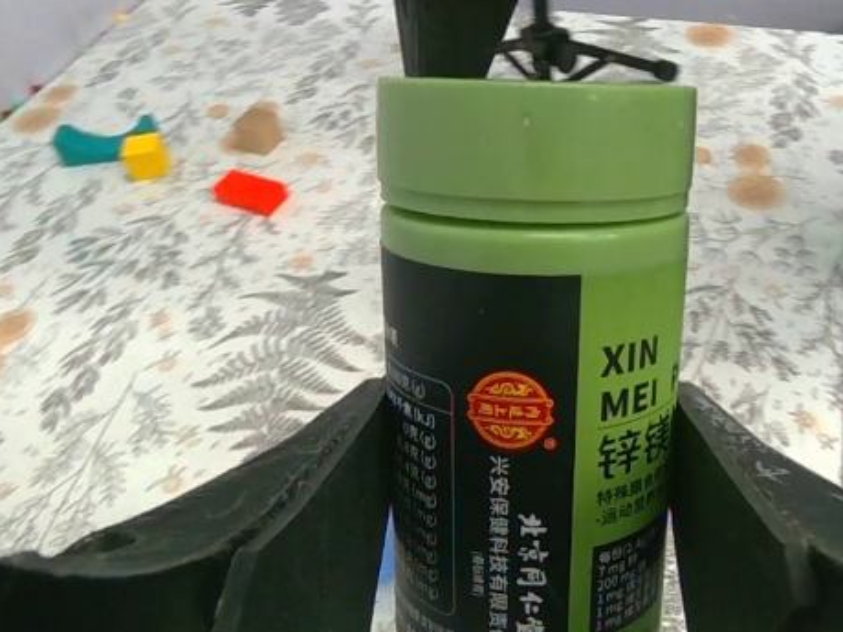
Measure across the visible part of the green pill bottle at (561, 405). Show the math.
True span ≈ 4.3 cm
Edge pixels: (393, 405), (673, 405)
Apparent span = 673 - 393 = 280 px
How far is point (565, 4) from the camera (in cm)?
79.0
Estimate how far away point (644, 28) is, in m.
0.726
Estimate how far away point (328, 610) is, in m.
0.100
